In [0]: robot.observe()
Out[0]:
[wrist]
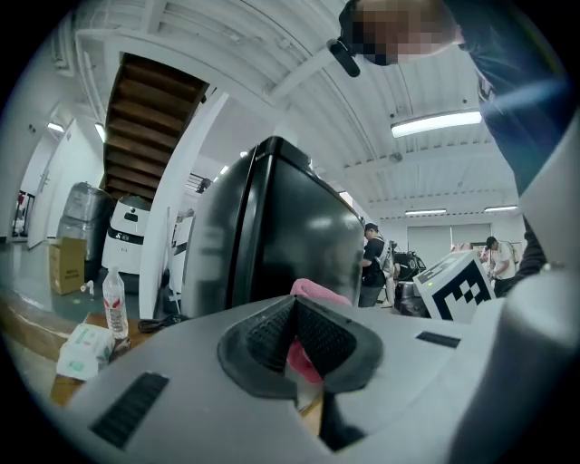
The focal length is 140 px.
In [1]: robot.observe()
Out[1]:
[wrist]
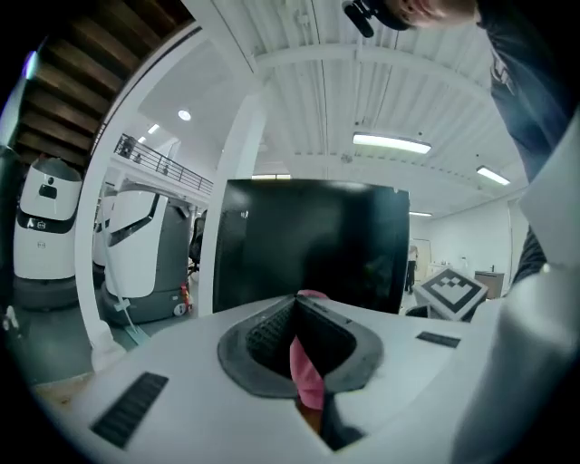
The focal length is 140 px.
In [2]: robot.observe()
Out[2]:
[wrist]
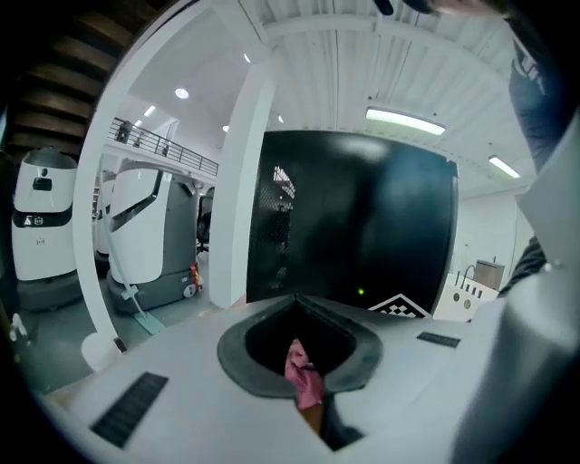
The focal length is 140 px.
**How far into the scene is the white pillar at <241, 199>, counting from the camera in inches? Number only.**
38.4

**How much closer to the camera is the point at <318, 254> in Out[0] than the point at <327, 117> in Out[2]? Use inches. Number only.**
70.4

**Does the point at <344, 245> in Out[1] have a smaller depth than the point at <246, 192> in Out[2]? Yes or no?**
Yes

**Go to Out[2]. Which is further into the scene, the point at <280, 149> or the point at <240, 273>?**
point at <240, 273>

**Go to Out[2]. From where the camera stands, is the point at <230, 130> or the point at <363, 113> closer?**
point at <230, 130>

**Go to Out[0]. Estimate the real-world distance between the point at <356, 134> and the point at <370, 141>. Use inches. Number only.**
10.8

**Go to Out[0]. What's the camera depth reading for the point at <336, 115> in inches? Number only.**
59.7

